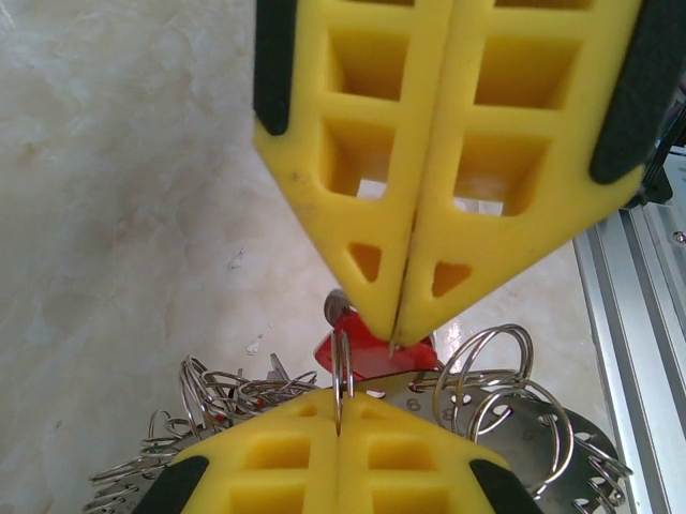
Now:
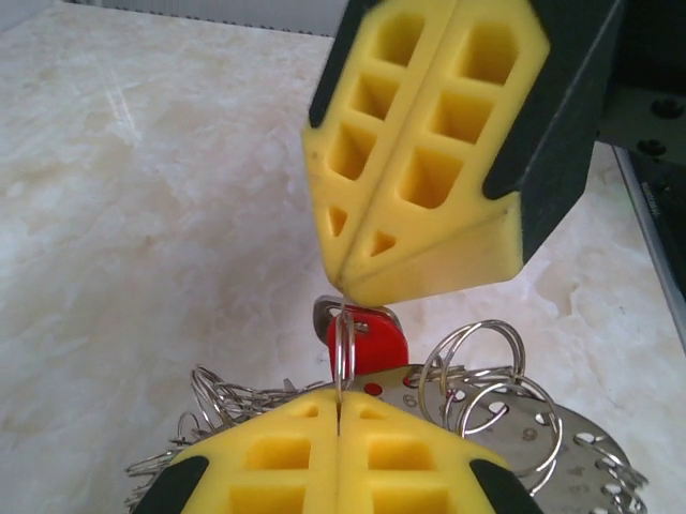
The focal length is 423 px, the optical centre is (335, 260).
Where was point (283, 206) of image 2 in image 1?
[187, 108]
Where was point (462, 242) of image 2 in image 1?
moved
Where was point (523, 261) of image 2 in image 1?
moved
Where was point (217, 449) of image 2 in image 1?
on the gripper
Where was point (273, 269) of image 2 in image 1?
[178, 176]
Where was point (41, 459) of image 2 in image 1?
out of view
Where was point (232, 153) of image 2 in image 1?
[124, 47]
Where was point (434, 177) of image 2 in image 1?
moved
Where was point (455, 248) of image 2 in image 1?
moved
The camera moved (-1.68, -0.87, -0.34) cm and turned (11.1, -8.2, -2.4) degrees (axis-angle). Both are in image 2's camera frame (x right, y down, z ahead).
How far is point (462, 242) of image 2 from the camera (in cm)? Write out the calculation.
In image 1: it moved, so can't triangulate
Depth by eye ≈ 7.5 cm
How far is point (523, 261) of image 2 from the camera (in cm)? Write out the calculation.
In image 1: it moved, so can't triangulate
Depth by eye ≈ 9.2 cm
